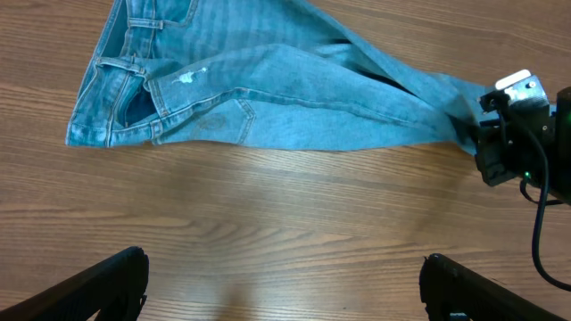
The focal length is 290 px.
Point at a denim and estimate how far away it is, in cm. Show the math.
Pixel: (248, 72)
Opposite edges: (87, 71), (455, 77)
Apparent size = √((455 - 87)² + (77 - 71)²) = 368 px
True size ≈ 57.0 cm
Depth = focal length · true size / apparent size = 290 · 57.0 / 368 = 44.9 cm
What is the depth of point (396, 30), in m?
0.487
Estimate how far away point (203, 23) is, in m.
0.432
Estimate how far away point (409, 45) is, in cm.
49.0
